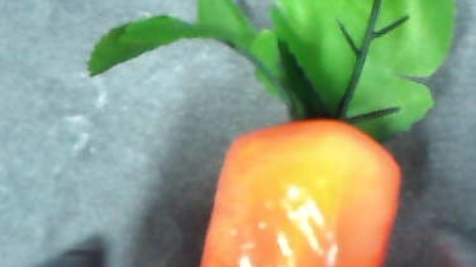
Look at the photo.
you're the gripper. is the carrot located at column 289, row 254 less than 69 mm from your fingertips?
Yes.
